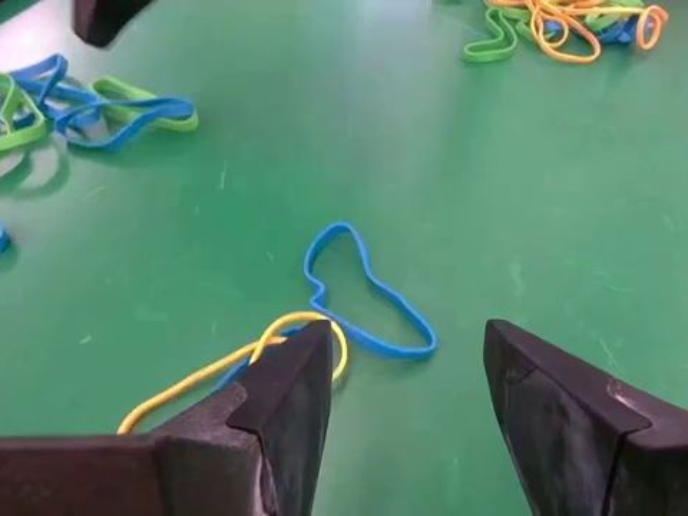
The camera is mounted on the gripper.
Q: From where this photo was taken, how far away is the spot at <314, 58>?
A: 30.5 cm.
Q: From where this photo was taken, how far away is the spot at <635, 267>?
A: 19.3 cm.
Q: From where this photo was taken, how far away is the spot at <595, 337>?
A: 17.3 cm.
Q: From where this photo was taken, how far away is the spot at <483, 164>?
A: 23.7 cm.
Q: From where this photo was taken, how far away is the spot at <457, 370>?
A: 16.8 cm.
